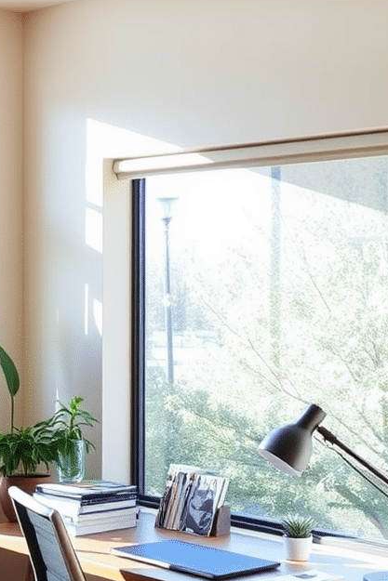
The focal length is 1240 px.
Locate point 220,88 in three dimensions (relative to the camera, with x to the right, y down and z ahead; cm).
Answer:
(9, -66, 413)

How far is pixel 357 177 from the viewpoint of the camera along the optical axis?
3.87m

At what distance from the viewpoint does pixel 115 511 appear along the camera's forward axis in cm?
399

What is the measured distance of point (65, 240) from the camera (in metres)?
4.76

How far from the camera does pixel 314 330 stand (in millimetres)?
4001

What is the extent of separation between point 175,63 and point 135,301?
91cm

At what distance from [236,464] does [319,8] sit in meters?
1.52

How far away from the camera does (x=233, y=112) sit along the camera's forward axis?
4.09m

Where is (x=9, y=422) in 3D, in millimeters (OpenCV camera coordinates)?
(-743, 532, 4958)

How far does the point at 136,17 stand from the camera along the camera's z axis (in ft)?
14.6

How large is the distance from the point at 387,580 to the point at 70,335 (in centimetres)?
188

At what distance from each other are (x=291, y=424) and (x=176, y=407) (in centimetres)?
127

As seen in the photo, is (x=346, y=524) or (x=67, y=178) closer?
(x=346, y=524)

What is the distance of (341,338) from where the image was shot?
3.91 metres

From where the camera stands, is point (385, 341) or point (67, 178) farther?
point (67, 178)

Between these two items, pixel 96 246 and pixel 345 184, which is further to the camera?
pixel 96 246

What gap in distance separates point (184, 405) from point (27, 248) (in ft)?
3.27

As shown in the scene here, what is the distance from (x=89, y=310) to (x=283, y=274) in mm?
871

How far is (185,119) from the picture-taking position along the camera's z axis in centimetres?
426

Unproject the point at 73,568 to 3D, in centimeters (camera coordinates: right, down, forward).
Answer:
(-31, 72, 316)

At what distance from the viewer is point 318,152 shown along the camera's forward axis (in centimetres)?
387
